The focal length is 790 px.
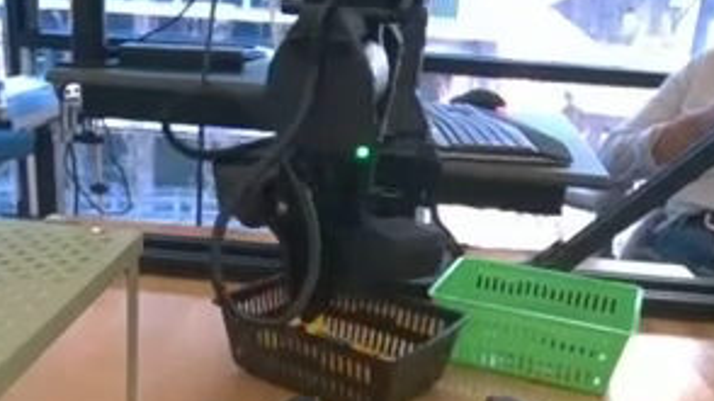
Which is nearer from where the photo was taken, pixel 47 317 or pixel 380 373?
pixel 47 317

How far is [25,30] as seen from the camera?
9.928 ft

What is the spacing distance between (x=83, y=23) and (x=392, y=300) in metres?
0.74

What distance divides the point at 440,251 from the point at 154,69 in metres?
0.76

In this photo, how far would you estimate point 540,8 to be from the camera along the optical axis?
10.140 ft

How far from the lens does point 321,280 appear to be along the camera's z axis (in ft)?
1.78

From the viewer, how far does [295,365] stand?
534 millimetres

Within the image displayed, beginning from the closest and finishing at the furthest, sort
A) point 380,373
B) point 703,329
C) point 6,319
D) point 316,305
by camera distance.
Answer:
point 6,319 → point 380,373 → point 316,305 → point 703,329

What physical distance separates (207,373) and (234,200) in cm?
14.2

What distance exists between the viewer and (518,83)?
3.15m

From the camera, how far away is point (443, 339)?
54.2 cm

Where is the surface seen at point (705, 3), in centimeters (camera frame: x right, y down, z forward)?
(130.8, -73.0, 311.4)

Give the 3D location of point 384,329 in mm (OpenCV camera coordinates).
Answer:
(21, 100, 605)

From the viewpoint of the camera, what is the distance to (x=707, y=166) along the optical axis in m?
0.74

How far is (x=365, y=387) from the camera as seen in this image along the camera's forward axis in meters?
0.50

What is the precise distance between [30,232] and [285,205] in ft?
0.51

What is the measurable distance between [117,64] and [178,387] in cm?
75.2

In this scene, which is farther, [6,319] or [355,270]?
[355,270]

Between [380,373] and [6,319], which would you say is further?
[380,373]

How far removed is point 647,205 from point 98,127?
2.571 feet

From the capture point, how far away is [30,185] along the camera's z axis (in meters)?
2.39

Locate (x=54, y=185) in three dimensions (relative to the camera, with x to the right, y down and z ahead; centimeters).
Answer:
(-88.2, -4.0, 227.4)

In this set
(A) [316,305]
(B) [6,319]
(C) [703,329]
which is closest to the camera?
(B) [6,319]
